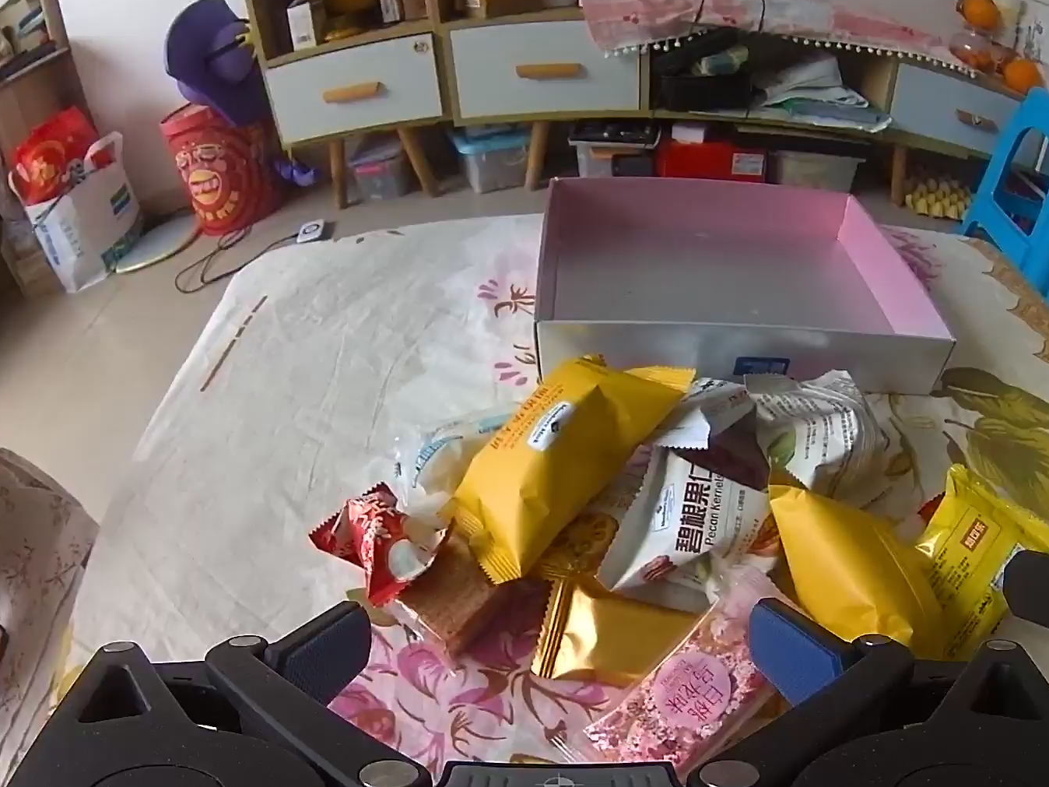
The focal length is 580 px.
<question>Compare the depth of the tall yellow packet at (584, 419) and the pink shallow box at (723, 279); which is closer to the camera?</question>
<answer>tall yellow packet</answer>
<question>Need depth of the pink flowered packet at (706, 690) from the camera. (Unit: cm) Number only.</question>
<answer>18.7</answer>
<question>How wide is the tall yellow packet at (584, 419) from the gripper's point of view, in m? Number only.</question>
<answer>0.050</answer>
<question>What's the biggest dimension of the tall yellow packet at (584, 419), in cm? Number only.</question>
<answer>10.4</answer>
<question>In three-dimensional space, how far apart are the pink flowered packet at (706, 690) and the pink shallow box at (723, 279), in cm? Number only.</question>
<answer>30.1</answer>
